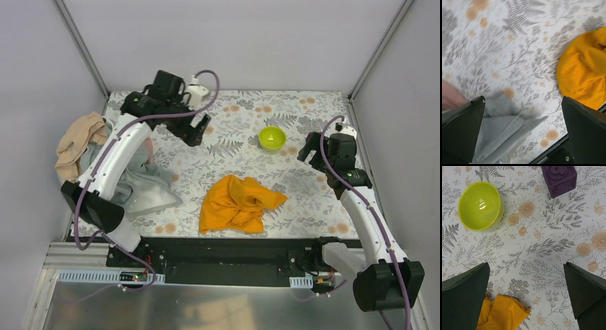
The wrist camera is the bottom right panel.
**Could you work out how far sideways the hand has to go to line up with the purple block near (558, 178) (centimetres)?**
right: 6.0

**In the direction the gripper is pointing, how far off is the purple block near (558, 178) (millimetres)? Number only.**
179

